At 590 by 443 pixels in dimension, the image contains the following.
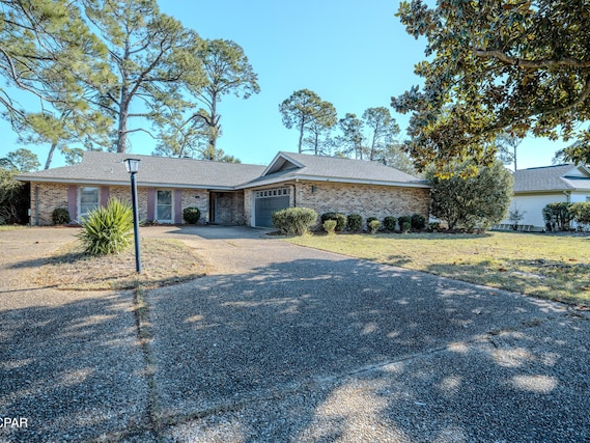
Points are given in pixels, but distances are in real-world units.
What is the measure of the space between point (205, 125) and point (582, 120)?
2909cm

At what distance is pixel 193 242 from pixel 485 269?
8.27m

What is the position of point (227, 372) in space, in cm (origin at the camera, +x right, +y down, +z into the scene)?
(-56, 125, 261)

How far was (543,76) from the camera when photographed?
7.69 m

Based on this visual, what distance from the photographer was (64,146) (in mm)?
10106

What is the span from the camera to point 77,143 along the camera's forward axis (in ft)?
39.4

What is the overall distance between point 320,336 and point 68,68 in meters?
10.8

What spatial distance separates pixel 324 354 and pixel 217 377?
3.32 feet

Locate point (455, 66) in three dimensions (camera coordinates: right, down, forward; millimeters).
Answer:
(3041, -2933, 6133)

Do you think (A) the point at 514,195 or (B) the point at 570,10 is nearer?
(B) the point at 570,10

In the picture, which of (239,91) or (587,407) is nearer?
(587,407)

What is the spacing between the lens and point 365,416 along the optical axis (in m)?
2.15

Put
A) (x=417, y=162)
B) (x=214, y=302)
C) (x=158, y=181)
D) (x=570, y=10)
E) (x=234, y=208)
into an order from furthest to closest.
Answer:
(x=234, y=208) > (x=158, y=181) > (x=417, y=162) > (x=570, y=10) > (x=214, y=302)

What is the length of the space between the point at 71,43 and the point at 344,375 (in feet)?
37.7

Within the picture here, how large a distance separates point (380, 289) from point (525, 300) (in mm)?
2080

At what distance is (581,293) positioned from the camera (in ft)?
17.1

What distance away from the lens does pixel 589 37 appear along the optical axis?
6.16 meters

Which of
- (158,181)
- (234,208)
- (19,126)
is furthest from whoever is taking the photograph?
(234,208)

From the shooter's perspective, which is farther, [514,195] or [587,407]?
[514,195]

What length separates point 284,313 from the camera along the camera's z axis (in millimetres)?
4029

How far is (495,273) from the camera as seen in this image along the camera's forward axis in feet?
21.7

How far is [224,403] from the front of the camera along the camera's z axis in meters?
2.22

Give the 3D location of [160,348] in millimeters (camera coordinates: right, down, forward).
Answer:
(-1297, 1214, 3008)
